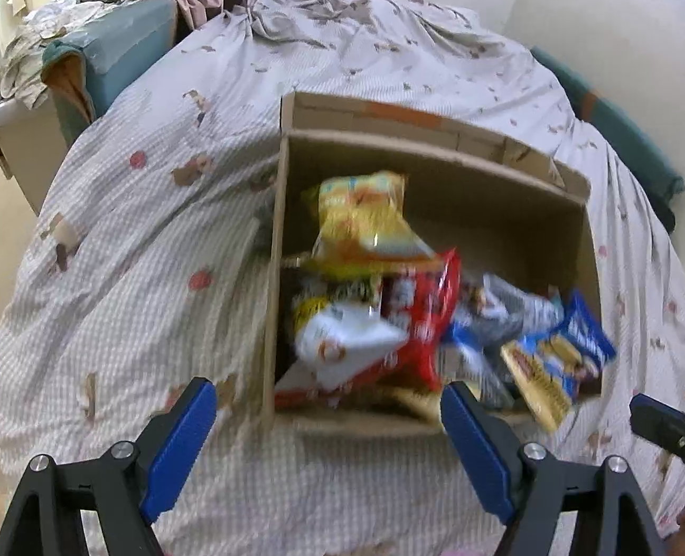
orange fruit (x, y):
no orange fruit in this image
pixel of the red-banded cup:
not in view
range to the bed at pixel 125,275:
25.7cm
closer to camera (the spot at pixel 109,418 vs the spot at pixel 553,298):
the spot at pixel 109,418
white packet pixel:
341,339
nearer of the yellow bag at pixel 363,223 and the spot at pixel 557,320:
the yellow bag at pixel 363,223
